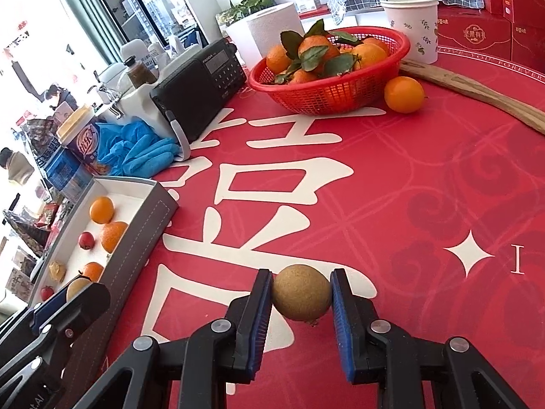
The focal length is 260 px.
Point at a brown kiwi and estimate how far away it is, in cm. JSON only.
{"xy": [300, 291], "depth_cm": 10.4}
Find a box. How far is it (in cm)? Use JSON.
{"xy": [483, 32], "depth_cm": 75.2}
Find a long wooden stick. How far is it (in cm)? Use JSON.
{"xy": [464, 85], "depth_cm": 19.9}
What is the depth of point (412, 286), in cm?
12.5
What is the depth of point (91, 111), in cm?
29.8
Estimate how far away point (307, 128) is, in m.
0.239
